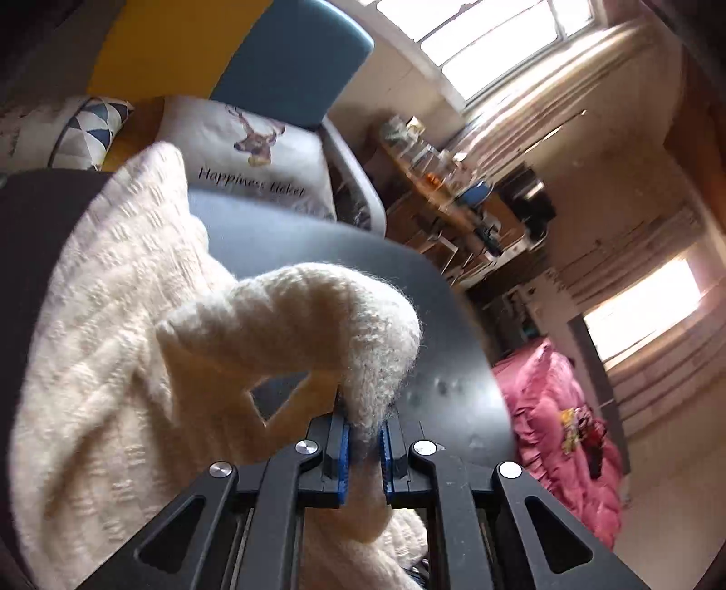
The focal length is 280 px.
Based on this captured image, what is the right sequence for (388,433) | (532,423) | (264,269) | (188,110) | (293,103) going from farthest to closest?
(532,423) → (293,103) → (188,110) → (264,269) → (388,433)

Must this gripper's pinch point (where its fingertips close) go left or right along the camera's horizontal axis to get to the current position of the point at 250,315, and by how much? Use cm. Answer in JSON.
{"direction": "left", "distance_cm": 4.9}

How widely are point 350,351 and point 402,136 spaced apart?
125.4cm

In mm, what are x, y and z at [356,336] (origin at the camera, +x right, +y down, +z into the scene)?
(-2, 7, 103)

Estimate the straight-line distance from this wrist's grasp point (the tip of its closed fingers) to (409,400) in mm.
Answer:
247

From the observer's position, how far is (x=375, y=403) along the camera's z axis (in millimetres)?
95

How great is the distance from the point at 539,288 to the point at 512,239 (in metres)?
0.875

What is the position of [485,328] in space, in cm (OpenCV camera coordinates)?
(113.8, 10.2, 240.2)

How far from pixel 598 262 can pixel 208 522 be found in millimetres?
3131

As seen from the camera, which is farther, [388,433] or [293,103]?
[293,103]

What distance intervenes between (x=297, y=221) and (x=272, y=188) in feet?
0.992

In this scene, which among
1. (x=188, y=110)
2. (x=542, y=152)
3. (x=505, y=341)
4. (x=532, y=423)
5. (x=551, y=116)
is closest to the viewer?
(x=188, y=110)

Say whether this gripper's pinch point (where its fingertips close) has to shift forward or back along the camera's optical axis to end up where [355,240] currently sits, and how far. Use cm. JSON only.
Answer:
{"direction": "forward", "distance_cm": 34.6}

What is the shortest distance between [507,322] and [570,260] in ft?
3.175

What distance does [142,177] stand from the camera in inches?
6.76

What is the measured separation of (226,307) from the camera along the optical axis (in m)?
0.119

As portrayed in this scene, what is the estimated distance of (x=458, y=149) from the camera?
4.131ft

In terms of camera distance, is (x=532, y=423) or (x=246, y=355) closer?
(x=246, y=355)

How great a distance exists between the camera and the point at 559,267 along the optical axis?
2.272 m

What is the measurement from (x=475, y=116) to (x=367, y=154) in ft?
2.315

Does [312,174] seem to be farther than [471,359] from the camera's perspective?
Yes

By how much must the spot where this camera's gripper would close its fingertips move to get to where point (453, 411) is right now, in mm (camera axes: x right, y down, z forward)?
(148, 117, 284)

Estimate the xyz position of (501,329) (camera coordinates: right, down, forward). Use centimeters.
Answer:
(132.9, 11.4, 243.3)

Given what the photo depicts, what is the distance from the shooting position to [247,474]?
0.065 metres

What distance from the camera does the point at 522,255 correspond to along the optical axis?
7.918ft

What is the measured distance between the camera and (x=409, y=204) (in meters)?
1.048

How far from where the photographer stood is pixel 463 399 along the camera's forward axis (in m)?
0.454
